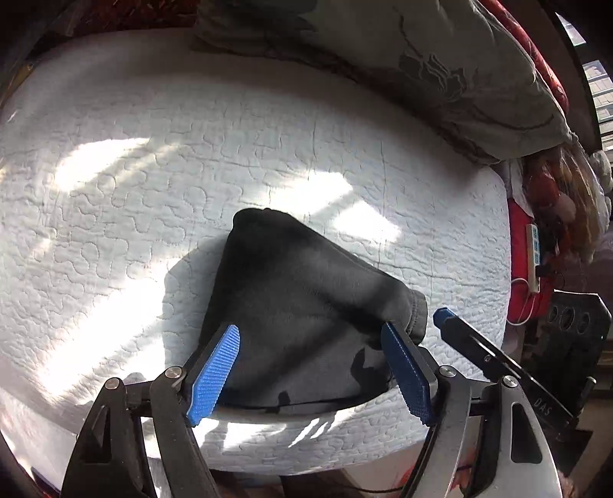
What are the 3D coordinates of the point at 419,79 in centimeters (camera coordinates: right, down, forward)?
(18.1, -29.3, 26.7)

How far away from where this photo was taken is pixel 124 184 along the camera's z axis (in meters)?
0.201

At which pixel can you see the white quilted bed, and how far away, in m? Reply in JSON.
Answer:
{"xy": [192, 172], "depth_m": 0.239}

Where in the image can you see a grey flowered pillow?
[422,69]

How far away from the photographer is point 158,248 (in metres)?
0.221

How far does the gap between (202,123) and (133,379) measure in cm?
32.6

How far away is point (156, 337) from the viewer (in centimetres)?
21.2

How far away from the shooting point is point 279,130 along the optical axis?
293 mm

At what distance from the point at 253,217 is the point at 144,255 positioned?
134mm

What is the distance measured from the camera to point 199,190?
0.243 metres

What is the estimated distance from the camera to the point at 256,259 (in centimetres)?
19.9

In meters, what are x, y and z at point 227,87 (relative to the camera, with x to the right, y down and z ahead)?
(-0.117, -0.250, 0.261)

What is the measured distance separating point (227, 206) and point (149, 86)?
0.229m

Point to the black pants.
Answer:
(307, 307)

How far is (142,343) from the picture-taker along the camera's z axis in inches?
8.16

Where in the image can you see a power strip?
(535, 253)

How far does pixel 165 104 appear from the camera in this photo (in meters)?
0.220

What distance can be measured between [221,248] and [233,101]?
20.9 cm
